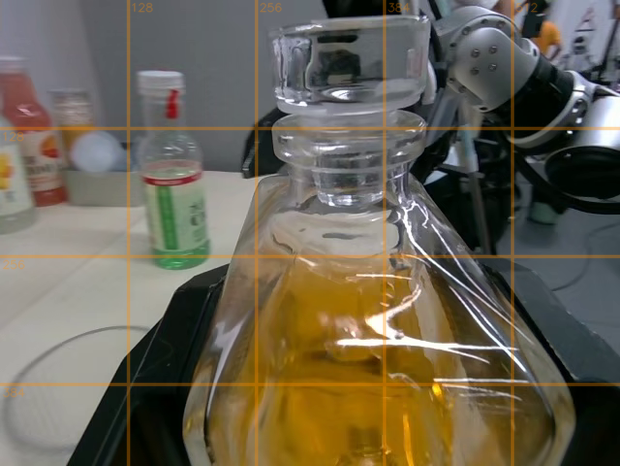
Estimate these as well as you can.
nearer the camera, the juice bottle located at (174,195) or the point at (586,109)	The point at (586,109)
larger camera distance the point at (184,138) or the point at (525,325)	The point at (184,138)
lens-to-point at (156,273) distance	40.1 cm
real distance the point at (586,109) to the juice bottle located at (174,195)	35.4 cm
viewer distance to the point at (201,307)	6.8 cm
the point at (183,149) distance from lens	37.7 cm
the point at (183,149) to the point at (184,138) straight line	1.2 cm
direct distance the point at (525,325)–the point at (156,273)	39.2 cm
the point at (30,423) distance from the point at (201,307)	25.2 cm
